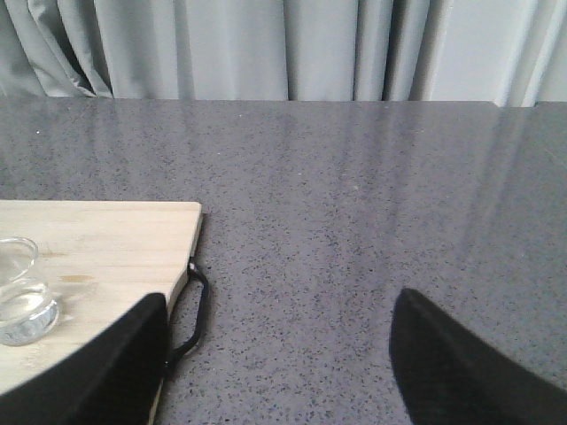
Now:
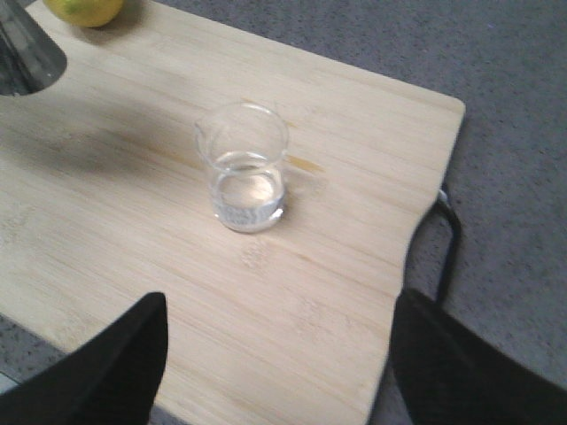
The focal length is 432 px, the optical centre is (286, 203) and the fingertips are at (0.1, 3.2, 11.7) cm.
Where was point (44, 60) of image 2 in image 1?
out of view
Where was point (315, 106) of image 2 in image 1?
[82, 235]
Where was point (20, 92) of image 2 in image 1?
out of view
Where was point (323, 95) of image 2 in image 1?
[89, 226]
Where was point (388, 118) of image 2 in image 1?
[143, 227]
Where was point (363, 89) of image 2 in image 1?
[122, 214]
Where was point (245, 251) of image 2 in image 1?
[27, 357]
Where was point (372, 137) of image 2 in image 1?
[132, 243]
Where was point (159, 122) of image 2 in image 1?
out of view
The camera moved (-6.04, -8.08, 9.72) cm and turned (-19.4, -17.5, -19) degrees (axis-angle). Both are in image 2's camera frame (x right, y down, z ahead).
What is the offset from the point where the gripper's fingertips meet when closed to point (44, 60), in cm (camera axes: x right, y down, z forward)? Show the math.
Same point in image 1: out of view, so can't triangulate
Depth ≈ 22.4 cm
Right of the camera ≈ -12.4 cm
Down from the camera ≈ -7.3 cm
Offset = (right, down, depth) − fingertips = (-12.4, -7.3, 22.4) − (0.1, 3.2, 11.7) = (-12.5, -10.5, 10.7) cm
Is that point where the fingertips would close? no
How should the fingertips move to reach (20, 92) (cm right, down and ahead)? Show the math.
Same point in image 1: out of view, so can't triangulate
Depth ≈ 22.6 cm
Right of the camera ≈ -13.7 cm
Down from the camera ≈ -5.7 cm
Offset = (right, down, depth) − fingertips = (-13.7, -5.7, 22.6) − (0.1, 3.2, 11.7) = (-13.8, -8.9, 10.9) cm
Is that point where the fingertips would close? no
